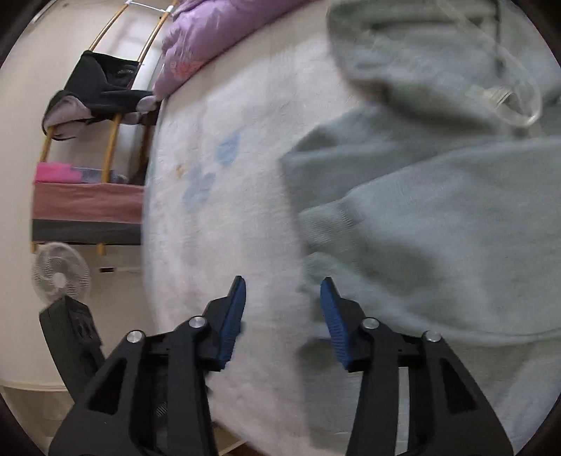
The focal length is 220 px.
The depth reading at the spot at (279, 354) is eleven inches.
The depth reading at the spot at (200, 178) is fifteen inches.
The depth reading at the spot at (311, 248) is nine inches.
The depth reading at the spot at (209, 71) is sixteen inches.
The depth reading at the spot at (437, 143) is six inches.
